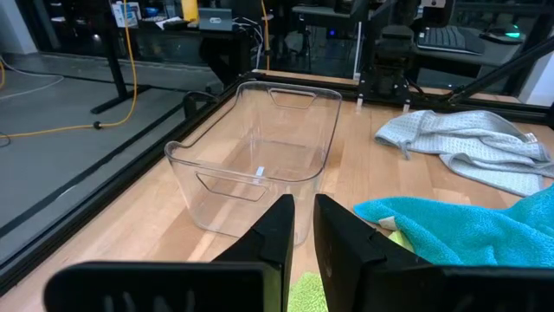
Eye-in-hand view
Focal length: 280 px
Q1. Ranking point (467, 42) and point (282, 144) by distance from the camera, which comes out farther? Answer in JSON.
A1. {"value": "point (467, 42)"}

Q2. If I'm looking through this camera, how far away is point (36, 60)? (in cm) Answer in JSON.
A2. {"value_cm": 392.3}

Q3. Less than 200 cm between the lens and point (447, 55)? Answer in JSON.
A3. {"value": true}

